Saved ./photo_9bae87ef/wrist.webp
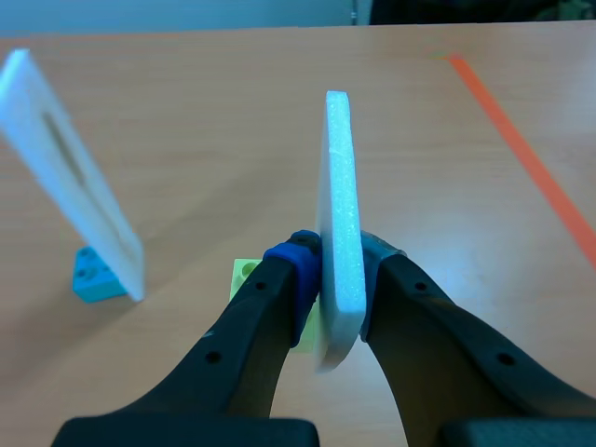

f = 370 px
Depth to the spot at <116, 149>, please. about 13.1 inches
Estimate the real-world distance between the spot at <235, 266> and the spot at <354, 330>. about 6.9 inches
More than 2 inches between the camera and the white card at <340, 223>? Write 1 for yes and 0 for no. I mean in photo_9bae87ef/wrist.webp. 1
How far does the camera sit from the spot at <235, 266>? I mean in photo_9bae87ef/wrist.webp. about 10.0 inches
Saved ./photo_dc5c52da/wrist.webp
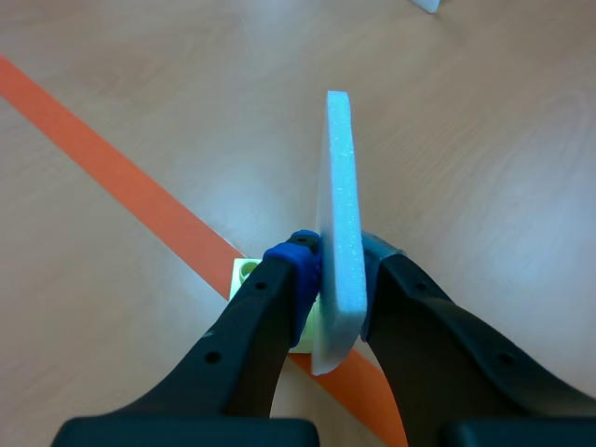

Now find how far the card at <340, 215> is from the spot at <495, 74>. about 9.2 inches
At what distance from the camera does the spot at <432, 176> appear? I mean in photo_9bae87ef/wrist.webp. about 12.1 inches
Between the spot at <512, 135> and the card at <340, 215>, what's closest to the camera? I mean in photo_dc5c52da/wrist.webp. the card at <340, 215>
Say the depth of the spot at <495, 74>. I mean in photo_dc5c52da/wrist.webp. about 10.2 inches
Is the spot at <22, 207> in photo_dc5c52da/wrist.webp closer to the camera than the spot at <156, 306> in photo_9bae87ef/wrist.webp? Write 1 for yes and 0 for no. 1
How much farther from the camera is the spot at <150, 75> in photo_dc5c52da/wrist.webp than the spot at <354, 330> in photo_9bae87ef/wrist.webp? 5.6 inches
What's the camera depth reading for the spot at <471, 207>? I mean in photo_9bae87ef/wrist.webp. about 11.3 inches
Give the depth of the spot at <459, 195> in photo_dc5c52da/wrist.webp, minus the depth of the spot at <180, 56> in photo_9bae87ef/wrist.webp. -8.7 inches
